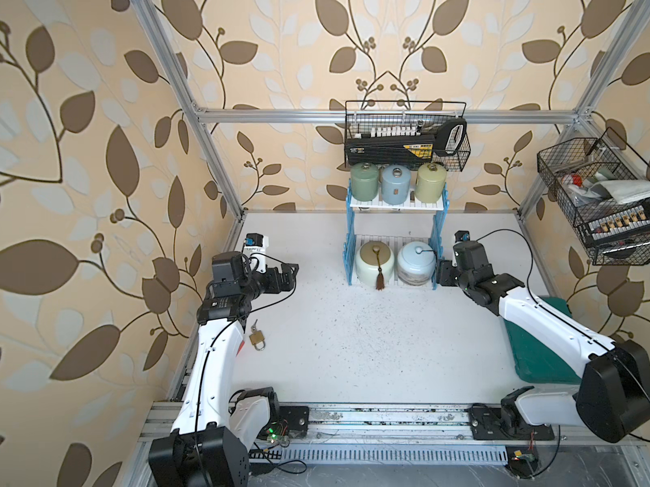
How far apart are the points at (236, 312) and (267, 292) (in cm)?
18.1
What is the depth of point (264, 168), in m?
1.108
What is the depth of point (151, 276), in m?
0.782
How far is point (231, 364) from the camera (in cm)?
49.5
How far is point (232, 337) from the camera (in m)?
0.507
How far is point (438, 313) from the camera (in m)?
0.953
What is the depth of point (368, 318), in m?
0.940
